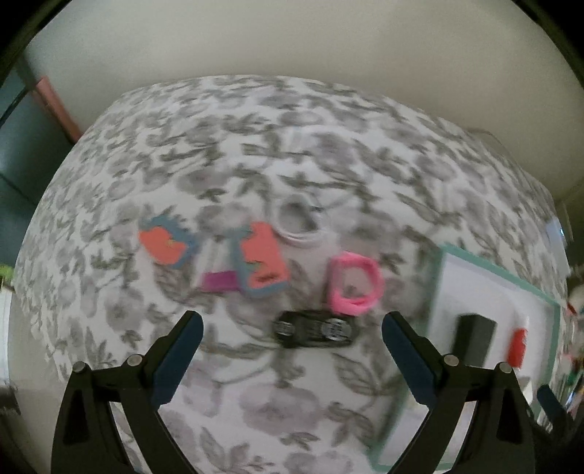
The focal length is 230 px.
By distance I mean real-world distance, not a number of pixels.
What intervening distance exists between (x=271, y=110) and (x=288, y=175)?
0.143 metres

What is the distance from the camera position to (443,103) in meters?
0.287

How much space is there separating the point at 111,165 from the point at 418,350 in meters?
0.485

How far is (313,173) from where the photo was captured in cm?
25.1

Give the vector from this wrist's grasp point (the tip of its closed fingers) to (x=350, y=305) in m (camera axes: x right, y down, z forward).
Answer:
(0.046, 0.007, 0.036)

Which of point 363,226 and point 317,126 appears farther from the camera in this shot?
point 317,126

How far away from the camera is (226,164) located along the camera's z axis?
0.858ft

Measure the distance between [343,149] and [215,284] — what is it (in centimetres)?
22.2

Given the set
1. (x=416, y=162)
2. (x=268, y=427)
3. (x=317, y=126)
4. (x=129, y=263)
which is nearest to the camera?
(x=268, y=427)

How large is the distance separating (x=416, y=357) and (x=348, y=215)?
0.176 meters

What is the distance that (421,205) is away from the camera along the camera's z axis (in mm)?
228

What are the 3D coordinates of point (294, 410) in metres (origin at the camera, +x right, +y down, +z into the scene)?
(0.003, 0.144, 0.166)

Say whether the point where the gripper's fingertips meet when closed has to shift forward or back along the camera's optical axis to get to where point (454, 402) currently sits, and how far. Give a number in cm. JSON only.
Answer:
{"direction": "back", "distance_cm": 8.7}

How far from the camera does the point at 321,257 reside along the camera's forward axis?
21.6 centimetres

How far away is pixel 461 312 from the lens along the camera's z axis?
0.183m

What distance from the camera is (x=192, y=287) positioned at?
8.30 inches

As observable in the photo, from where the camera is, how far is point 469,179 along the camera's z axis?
0.798 ft

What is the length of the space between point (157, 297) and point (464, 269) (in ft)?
1.120

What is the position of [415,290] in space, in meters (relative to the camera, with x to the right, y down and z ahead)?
(0.126, 0.040, 0.199)

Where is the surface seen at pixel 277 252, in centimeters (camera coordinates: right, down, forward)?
(-1.2, 0.1, 19.6)

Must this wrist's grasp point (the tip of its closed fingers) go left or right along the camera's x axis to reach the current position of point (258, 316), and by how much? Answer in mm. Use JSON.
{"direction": "left", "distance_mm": 30}

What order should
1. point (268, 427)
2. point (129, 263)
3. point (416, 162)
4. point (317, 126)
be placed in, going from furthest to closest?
point (317, 126) > point (416, 162) > point (129, 263) > point (268, 427)

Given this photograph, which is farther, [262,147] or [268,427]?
[262,147]

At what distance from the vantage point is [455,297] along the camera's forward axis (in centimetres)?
18.9

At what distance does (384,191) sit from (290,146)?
0.131 metres

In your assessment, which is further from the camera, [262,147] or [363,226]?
[262,147]

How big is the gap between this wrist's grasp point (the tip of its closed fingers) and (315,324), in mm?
51
